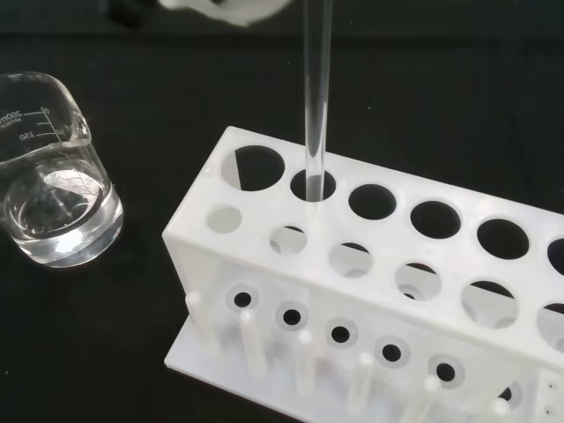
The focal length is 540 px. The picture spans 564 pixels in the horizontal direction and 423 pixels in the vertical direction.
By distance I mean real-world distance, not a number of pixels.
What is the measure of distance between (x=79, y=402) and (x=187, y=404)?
56mm

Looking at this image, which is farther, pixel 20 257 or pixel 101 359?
pixel 20 257

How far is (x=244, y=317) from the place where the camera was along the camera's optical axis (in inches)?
9.14

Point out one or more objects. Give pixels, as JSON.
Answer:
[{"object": "glass rod", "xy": [314, 97]}]

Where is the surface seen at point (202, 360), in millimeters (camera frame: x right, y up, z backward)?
(-44, -80, -289)

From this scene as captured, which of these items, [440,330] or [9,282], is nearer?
[440,330]

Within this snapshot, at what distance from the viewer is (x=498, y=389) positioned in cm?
24.6

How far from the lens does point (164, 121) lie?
396 mm

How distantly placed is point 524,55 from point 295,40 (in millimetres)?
180

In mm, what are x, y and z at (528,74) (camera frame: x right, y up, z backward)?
(185, 105, -412)

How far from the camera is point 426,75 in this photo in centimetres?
41.5

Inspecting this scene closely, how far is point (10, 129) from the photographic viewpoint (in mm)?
308

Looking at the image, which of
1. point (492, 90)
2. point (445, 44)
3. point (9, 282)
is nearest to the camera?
point (9, 282)

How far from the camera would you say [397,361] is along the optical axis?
0.28m

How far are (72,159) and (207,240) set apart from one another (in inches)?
3.77

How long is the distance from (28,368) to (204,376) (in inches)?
3.80

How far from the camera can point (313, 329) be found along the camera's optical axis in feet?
0.93

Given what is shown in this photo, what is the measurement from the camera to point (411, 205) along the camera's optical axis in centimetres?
24.1
